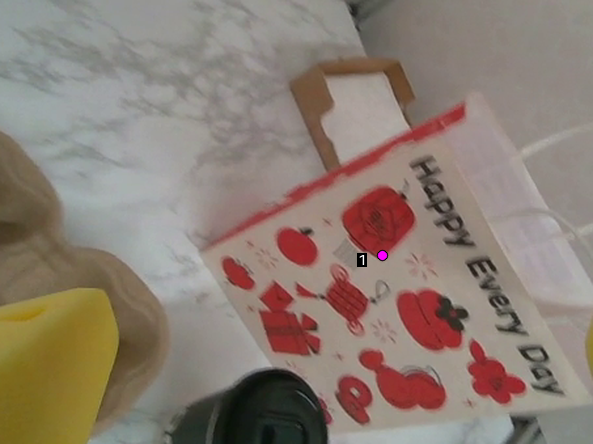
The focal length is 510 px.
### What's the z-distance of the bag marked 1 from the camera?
The bag marked 1 sits about 36.3 cm away.

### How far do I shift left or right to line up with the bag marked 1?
Just about 2.0 cm right.

